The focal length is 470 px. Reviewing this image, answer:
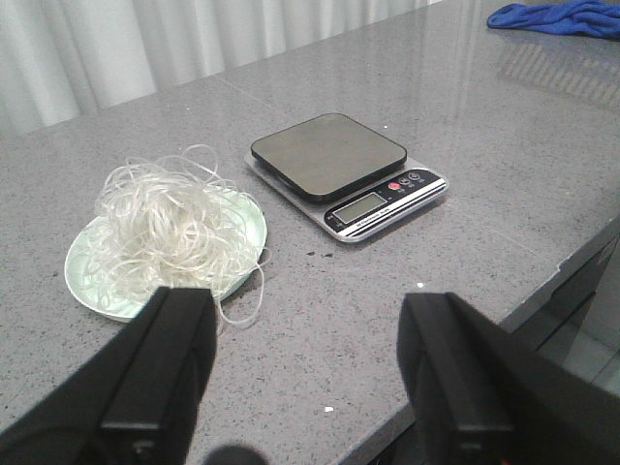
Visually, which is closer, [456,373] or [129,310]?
[456,373]

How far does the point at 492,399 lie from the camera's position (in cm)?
8.1

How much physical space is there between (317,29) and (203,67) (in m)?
0.258

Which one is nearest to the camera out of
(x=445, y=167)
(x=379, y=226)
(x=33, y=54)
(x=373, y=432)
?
(x=373, y=432)

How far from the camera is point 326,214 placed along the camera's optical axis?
1.513 feet

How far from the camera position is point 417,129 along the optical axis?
25.00 inches

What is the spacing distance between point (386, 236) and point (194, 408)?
38.3cm

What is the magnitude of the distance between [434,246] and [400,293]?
6.9cm

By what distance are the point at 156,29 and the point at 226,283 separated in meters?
0.538

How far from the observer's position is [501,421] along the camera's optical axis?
77mm

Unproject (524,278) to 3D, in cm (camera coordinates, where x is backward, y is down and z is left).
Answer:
(-41.3, 5.8, -18.5)

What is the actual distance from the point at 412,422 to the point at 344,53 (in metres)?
0.692

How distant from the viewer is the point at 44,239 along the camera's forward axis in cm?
49.4

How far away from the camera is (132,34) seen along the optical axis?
0.721 meters

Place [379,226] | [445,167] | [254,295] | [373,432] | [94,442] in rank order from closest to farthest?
[94,442] → [373,432] → [254,295] → [379,226] → [445,167]

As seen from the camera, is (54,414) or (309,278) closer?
(54,414)

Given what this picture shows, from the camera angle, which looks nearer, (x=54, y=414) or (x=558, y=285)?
(x=54, y=414)

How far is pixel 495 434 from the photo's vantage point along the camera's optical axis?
7.6 centimetres

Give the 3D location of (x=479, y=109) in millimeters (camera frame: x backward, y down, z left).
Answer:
(-667, -141, -235)

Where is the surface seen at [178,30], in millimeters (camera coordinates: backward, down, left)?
(-788, -297, 218)

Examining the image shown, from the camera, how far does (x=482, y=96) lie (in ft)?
2.298

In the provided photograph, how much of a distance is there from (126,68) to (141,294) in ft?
1.579

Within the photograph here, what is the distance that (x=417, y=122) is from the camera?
0.650 meters
